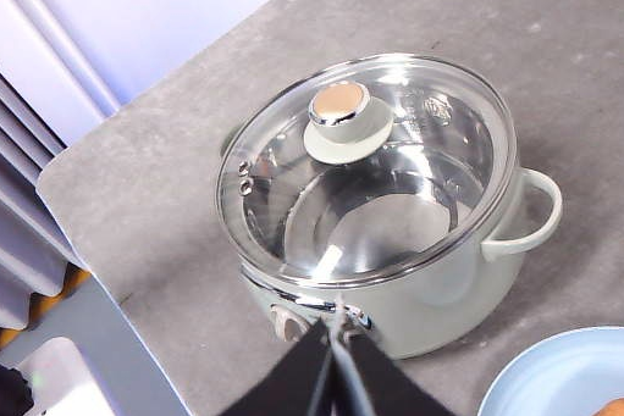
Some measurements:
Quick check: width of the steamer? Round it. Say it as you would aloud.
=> Twenty-three centimetres
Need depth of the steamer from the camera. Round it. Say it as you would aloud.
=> Thirty-eight centimetres
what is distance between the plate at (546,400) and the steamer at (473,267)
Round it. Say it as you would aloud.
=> Twelve centimetres
